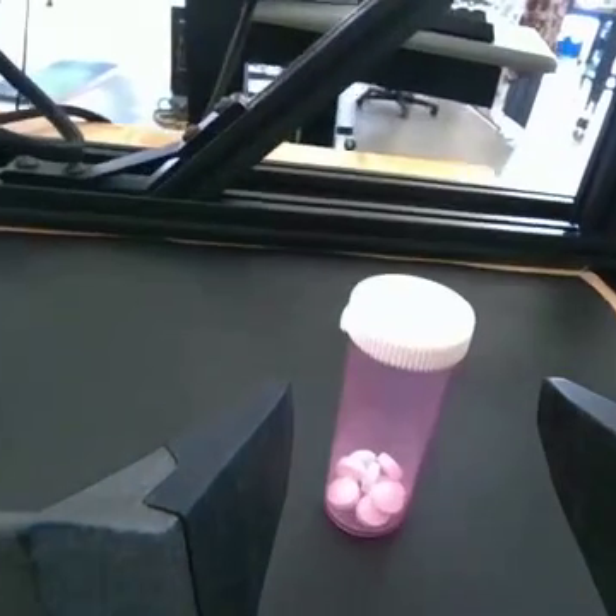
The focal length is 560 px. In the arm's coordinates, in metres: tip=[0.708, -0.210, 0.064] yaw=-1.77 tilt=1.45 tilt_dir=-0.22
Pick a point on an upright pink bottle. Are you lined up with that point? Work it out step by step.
Upright pink bottle: pixel (390, 411)
Where the gripper would land if lowered straight down: (412, 409)
Offset right in the image: about -0.003 m
Offset up in the image: about 0.008 m
Image right, in the arm's axes = (cos(yaw), sin(yaw)) = (cos(-1.77), sin(-1.77)) = (-0.198, -0.980)
Image up, in the arm's axes = (-sin(yaw), cos(yaw)) = (0.980, -0.198)
Move = offset right * image right + offset up * image up = -0.003 * (-0.198, -0.980) + 0.008 * (0.980, -0.198) = (0.008, 0.001) m
Goal = tip + move = (0.708, -0.210) + (0.008, 0.001) = (0.716, -0.209) m
Length of the move = sqrt(0.008^2 + 0.001^2) = 0.008 m
Lined up (within 0.02 m)? 0.008 < 0.02, so yes
